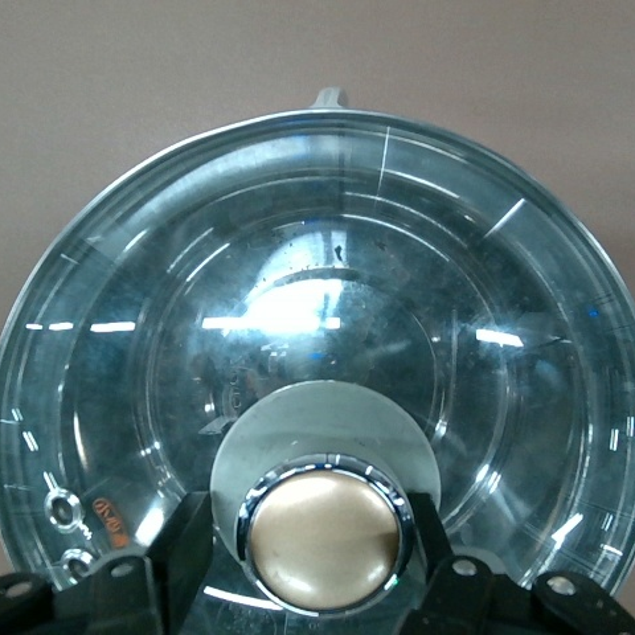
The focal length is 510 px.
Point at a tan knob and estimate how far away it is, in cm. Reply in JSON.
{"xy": [318, 535], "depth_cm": 13.1}
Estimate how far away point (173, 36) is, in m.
0.296
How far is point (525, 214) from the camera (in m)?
0.177
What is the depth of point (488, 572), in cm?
11.1
